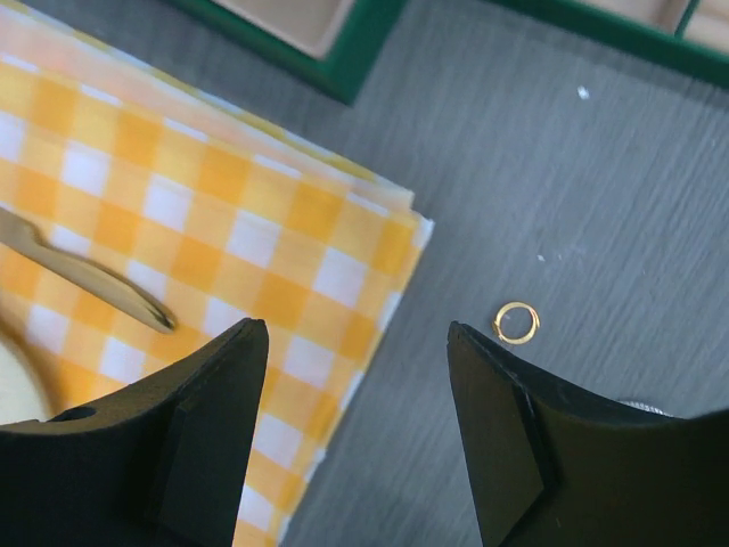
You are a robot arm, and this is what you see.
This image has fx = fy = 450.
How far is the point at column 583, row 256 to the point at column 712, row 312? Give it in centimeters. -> 6.8 centimeters
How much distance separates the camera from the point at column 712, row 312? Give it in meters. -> 0.217 meters
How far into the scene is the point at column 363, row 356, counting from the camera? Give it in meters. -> 0.238 meters
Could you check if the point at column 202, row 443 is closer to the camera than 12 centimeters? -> yes
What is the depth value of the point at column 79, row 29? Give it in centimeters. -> 24.0 centimeters
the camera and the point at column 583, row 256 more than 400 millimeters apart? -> no
